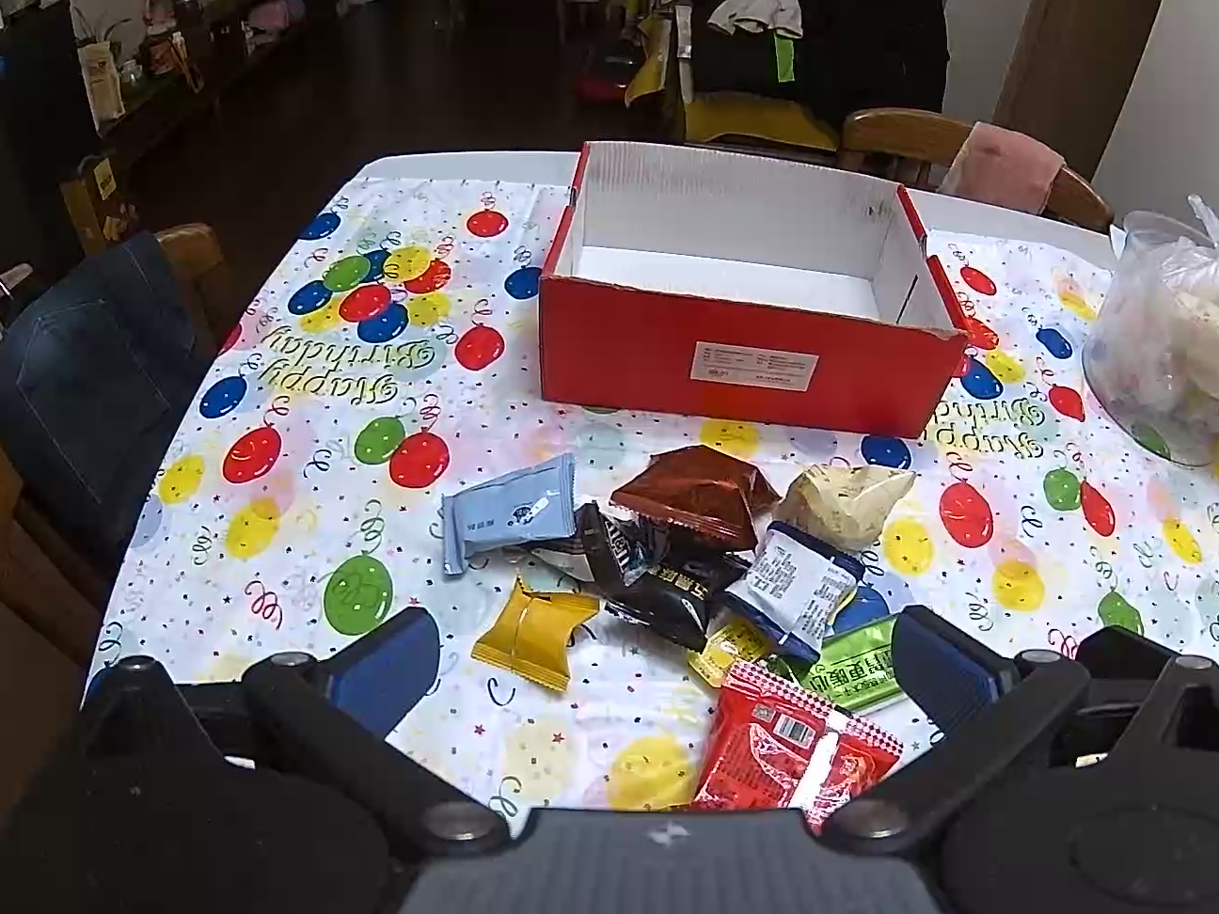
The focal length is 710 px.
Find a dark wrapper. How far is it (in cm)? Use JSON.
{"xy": [664, 571], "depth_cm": 38.1}
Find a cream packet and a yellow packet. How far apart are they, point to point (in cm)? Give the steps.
Cream packet: at (849, 499), depth ≈ 39.5 cm
Yellow packet: at (534, 632), depth ≈ 35.8 cm
Offset in the image plane ≈ 18.7 cm
Depth offset = 39.5 - 35.8 = 3.7 cm
Distance = √(offset in the image plane² + depth offset²) = √(18.7² + 3.7²) = 19.1 cm
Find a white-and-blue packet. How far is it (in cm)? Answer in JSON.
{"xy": [801, 581], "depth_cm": 38.8}
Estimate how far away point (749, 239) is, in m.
0.621
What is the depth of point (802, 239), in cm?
61.7
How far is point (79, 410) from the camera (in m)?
0.476
